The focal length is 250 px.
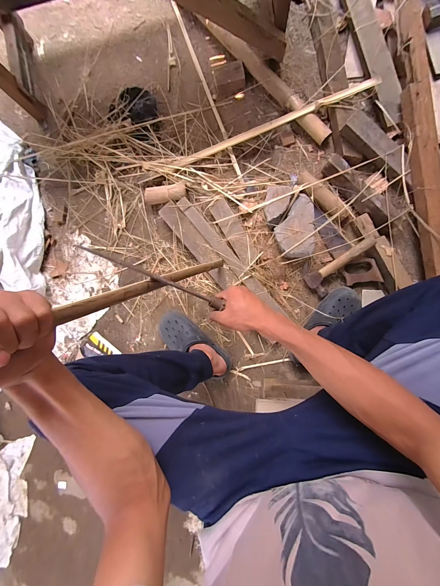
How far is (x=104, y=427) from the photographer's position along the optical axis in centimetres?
30.6

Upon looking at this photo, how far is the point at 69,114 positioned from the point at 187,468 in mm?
1130

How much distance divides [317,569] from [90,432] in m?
0.267

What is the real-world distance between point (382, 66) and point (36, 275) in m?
1.263

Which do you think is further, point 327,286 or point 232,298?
point 327,286

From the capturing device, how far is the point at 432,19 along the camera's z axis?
68.5 centimetres

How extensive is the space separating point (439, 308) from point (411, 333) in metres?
0.053

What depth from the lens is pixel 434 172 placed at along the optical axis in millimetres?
675

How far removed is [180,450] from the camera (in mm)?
387

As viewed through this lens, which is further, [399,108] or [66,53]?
[66,53]

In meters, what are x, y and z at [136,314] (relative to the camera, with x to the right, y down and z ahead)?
(-0.299, 0.078, 0.879)

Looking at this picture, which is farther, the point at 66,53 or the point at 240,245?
the point at 66,53

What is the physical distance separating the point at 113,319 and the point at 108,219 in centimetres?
35.0

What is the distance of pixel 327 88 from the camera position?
2.527 feet

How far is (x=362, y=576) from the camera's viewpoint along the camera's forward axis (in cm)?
20.3

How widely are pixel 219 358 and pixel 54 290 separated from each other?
644 mm

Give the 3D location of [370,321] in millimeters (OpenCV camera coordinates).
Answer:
(301, 58, 493)

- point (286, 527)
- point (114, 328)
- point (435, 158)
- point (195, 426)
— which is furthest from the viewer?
point (114, 328)

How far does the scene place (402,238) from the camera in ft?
2.467

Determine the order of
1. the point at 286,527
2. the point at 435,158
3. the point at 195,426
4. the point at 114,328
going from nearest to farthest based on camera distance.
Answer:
the point at 286,527 → the point at 195,426 → the point at 435,158 → the point at 114,328

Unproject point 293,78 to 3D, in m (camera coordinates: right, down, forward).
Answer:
(0.238, -0.694, 0.799)

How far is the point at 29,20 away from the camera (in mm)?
913

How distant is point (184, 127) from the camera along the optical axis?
795 mm
